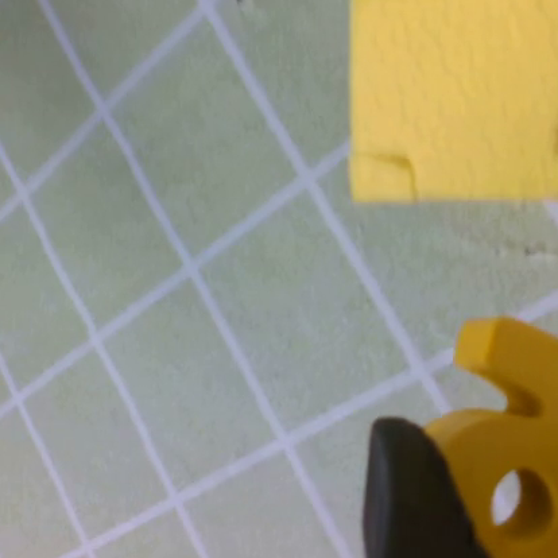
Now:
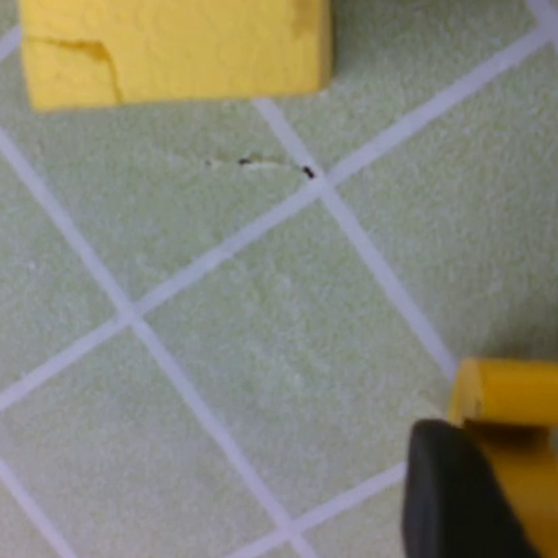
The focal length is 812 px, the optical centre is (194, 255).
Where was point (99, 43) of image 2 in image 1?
[404, 157]
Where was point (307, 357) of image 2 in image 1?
out of view
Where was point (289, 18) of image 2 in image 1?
[551, 143]
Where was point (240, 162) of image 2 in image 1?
[526, 252]
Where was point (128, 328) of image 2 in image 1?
[418, 381]
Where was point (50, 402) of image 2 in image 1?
[349, 433]
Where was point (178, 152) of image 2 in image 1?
[473, 240]
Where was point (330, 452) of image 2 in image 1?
out of view
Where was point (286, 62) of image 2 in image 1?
[546, 175]
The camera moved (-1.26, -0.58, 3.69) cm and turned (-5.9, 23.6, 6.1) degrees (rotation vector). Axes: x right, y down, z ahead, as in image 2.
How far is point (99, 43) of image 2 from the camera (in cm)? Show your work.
Same point in image 1: (404, 157)
Lens distortion: small
With the camera's turn undone = (404, 157) rotated by (5.9, -23.6, -6.1) degrees = (49, 68)
Parallax in x = 49 − 99 = -50 px
Pixels from centre = 49 − 194 = -145 px
Depth = (focal length × move right − pixels from centre × move ahead) / parallax = (812 × (-1.26) − (-145) × 3.69) / (-50) = (-1023.12 − (-535.05)) / (-50) = -488.07 / (-50) = 9.8 cm
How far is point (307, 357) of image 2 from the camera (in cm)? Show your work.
Same point in image 1: out of view, so can't triangulate
Estimated depth ≈ 13.4 cm
